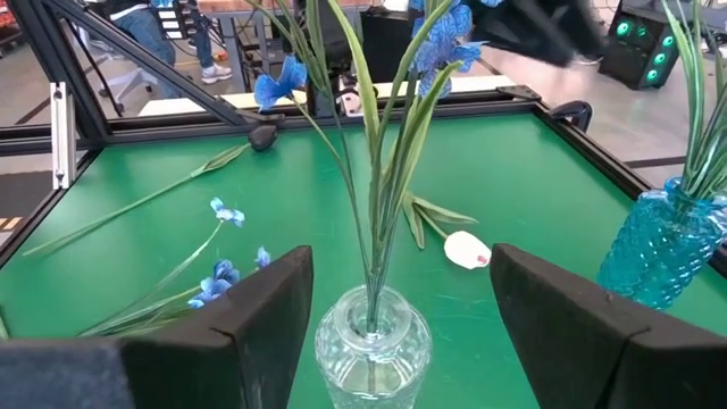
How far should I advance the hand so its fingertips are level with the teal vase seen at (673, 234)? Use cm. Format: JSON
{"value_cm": 12.7}

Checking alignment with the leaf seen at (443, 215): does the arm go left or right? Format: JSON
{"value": "right"}

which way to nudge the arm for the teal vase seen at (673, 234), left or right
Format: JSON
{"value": "right"}

